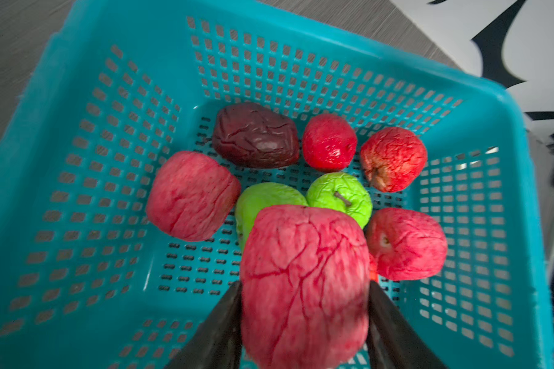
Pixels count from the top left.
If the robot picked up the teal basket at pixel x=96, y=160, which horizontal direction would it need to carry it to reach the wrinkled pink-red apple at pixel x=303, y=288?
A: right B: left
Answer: A: right
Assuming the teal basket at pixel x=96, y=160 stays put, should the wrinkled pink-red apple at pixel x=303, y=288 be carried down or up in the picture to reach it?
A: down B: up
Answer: B: up
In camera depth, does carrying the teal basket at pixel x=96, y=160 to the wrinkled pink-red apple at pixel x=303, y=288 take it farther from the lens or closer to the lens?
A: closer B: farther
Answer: A: closer
